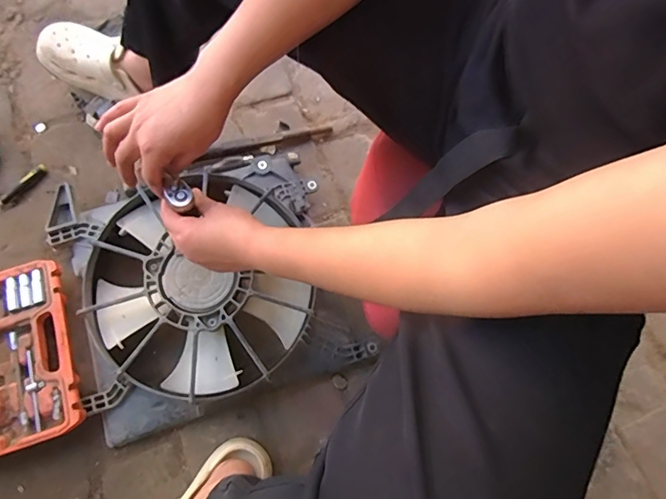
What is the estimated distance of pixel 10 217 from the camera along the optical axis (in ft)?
2.394

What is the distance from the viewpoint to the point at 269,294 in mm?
648

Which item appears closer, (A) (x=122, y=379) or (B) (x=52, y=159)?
(A) (x=122, y=379)

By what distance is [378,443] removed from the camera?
27.5 cm

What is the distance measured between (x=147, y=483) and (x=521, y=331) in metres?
0.561

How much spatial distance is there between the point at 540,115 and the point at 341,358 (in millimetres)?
428

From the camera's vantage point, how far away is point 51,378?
0.609 metres

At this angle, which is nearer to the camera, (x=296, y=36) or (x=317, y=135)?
(x=296, y=36)

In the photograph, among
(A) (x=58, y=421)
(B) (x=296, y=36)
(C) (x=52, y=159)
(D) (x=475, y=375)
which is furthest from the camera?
(C) (x=52, y=159)

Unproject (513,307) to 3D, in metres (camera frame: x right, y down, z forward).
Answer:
(0.111, 0.036, 0.299)

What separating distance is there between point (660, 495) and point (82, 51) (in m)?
1.090

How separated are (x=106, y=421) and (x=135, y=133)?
16.32 inches

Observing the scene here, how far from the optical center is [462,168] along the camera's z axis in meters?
0.411

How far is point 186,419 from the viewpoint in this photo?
636 mm

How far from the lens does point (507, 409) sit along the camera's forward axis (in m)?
0.282

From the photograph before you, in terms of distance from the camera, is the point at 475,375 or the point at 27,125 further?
the point at 27,125

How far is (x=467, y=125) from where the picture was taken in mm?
407

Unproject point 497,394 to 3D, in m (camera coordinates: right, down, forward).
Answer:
(0.097, 0.086, 0.286)

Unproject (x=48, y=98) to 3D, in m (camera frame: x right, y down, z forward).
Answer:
(-0.509, -0.269, 0.800)

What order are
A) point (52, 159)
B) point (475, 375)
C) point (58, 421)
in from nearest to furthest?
point (475, 375), point (58, 421), point (52, 159)

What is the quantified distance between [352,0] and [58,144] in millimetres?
623

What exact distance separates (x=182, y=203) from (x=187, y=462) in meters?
0.387

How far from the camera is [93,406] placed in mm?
627
